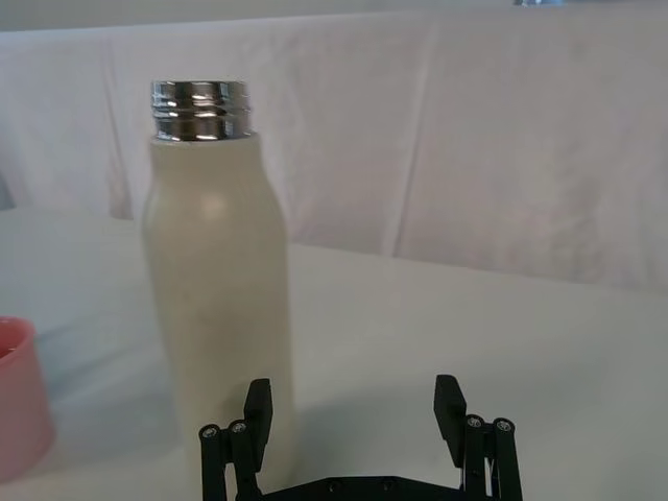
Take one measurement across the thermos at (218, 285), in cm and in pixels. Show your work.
True size ≈ 6.5 cm
Edge pixels: (154, 293), (286, 278)
Size in pixels = √((286 − 154)² + (293 − 278)²) = 133 px
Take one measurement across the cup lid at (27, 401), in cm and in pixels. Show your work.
True size ≈ 9.2 cm
Edge pixels: (27, 320), (27, 469)
Size in pixels = 469 − 320 = 149 px
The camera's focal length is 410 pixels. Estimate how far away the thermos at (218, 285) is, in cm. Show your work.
Depth = focal length × true size ÷ size in pixels = 410 × 6.5 ÷ 133 = 20.0 cm
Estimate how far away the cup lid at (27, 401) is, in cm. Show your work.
Depth = focal length × true size ÷ size in pixels = 410 × 9.2 ÷ 149 = 25.3 cm
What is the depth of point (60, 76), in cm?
71.3
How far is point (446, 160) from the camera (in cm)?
54.2
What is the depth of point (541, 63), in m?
0.467
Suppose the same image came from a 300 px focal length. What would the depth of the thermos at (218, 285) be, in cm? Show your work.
Depth = focal length × true size ÷ size in pixels = 300 × 6.5 ÷ 133 = 14.7 cm
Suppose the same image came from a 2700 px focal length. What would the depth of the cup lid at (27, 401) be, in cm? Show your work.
Depth = focal length × true size ÷ size in pixels = 2700 × 9.2 ÷ 149 = 166.7 cm
